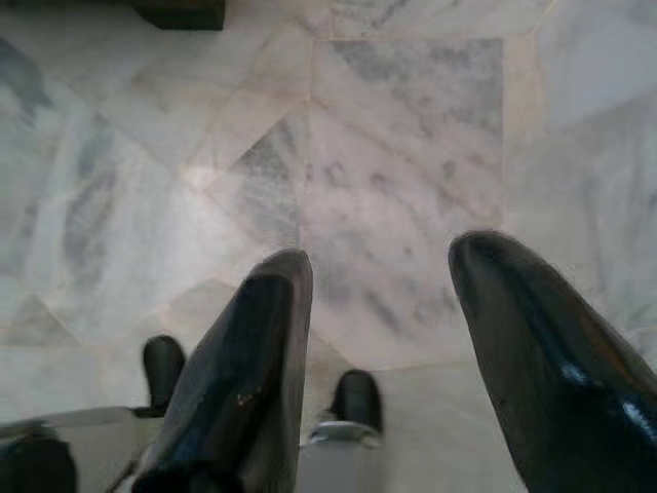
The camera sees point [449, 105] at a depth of 68 centimetres.
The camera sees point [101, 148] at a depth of 74 centimetres.
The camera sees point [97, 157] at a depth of 74 centimetres.
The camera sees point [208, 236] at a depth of 69 centimetres.
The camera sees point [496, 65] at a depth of 67 centimetres.
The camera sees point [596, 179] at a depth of 64 centimetres.
